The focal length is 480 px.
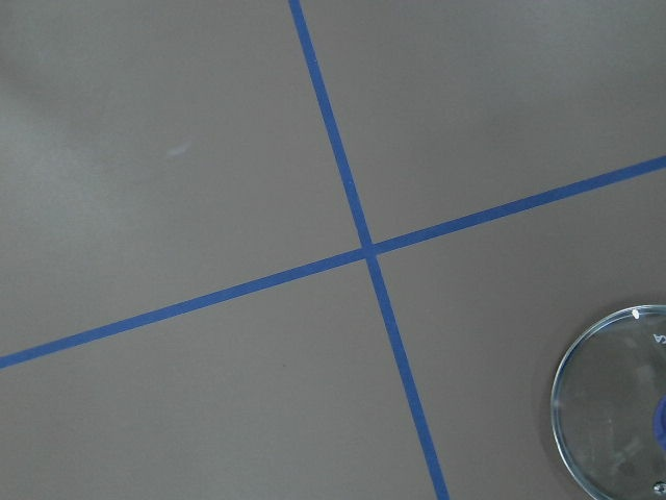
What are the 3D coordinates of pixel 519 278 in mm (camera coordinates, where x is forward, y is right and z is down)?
(415, 160, 23)

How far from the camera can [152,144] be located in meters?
0.455

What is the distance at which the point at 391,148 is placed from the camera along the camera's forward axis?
1.428ft

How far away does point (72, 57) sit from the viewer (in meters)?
0.472

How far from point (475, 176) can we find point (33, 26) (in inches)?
17.93

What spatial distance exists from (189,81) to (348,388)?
1.046 ft

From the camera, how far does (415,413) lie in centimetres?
41.1

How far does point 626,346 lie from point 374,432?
223 mm

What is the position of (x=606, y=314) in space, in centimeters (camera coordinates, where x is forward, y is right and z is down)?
(40.6, 23.0, 5.2)

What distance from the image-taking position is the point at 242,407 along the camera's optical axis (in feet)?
1.392

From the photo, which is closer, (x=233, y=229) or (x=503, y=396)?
(x=503, y=396)

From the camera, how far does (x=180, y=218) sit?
446 millimetres

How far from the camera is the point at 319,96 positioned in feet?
1.462

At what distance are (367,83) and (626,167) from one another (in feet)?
0.779

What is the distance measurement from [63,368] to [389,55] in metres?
0.414

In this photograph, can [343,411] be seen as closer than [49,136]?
Yes

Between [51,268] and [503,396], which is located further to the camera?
[51,268]

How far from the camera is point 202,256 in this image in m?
0.441

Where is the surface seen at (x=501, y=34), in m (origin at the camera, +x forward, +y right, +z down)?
(0.436, 0.152, -0.196)

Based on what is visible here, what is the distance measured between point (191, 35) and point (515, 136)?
0.317 meters

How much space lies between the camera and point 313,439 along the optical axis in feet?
1.367
